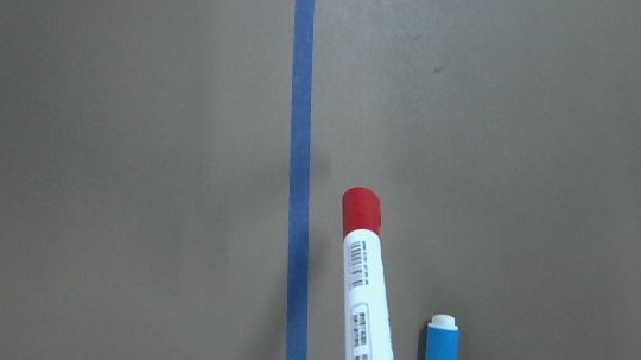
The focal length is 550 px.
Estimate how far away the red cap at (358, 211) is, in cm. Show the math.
Actual span ≈ 1.5 cm
Endpoints: (343, 211), (380, 211)
Apparent span = 380 - 343 = 37 px
Depth = focal length * actual span / apparent span = 550 * 1.5 / 37 = 22.3 cm
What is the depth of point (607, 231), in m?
0.317
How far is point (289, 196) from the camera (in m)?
0.272
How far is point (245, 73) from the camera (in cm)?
27.3
